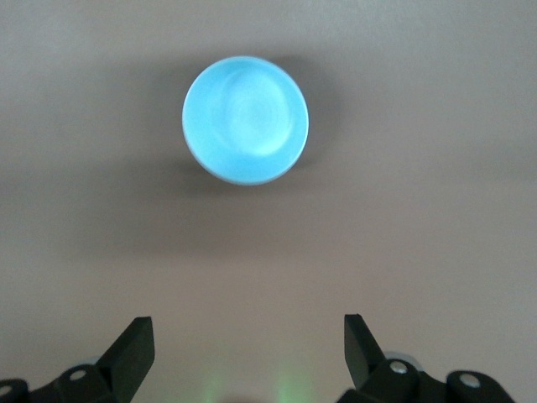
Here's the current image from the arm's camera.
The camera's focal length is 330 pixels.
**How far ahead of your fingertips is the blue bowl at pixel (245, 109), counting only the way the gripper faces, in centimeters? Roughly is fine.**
20cm

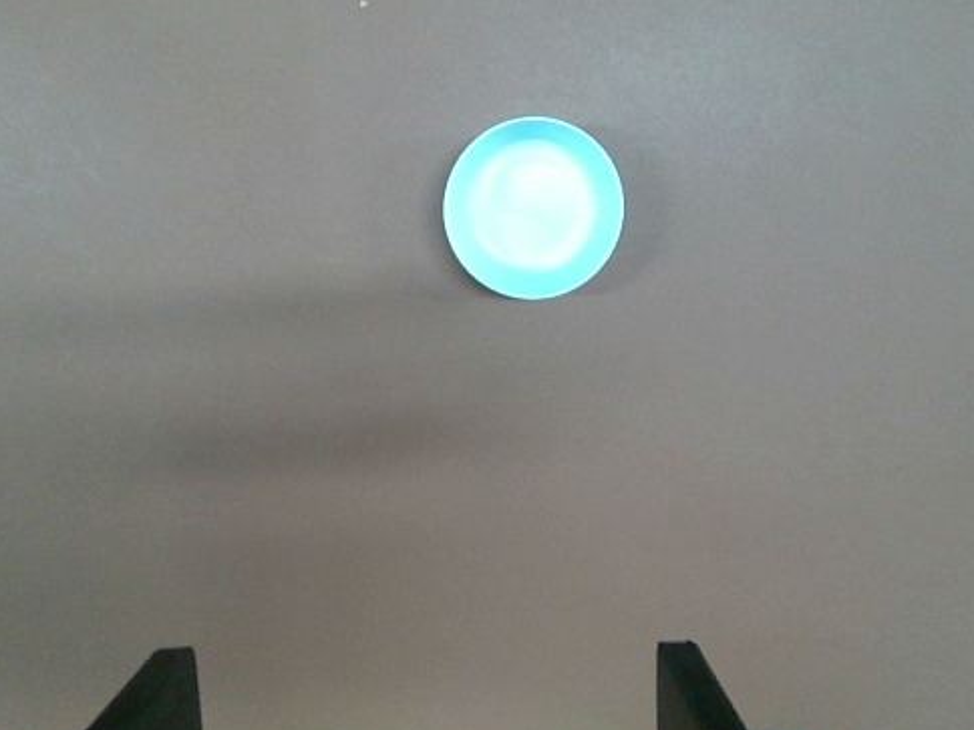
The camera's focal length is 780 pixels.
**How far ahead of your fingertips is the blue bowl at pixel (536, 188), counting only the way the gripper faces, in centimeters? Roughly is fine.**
42cm

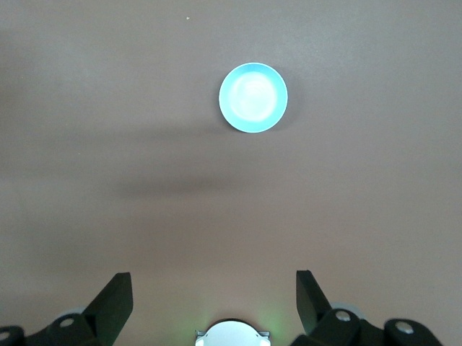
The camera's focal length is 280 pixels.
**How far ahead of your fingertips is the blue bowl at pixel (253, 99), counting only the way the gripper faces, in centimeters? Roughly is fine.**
39cm

